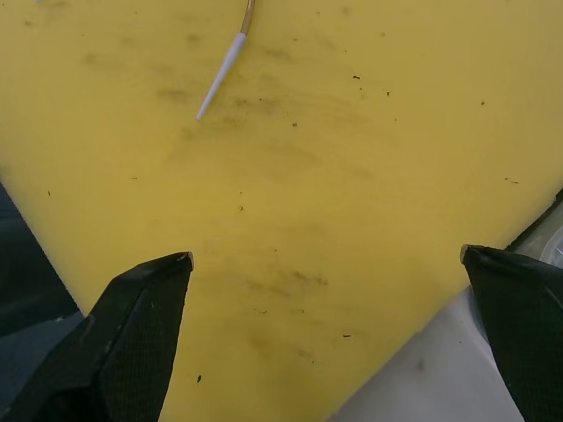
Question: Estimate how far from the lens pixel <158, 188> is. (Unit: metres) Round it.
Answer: 0.16

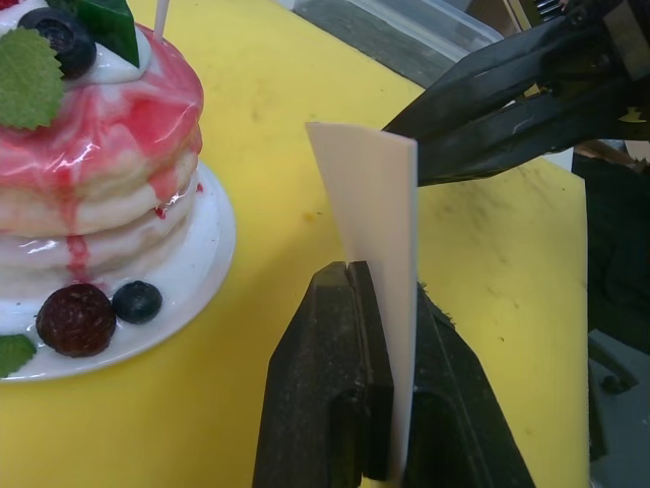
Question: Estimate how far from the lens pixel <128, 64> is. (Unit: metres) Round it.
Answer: 0.11

